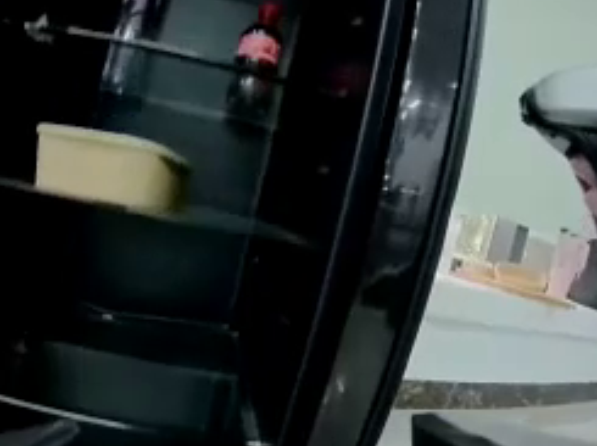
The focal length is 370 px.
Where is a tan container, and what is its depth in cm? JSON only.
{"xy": [115, 169], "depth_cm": 26.8}
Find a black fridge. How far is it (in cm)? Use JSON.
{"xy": [222, 347], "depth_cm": 52.6}
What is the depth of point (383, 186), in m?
0.231
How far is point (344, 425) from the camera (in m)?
0.258
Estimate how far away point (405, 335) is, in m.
0.243
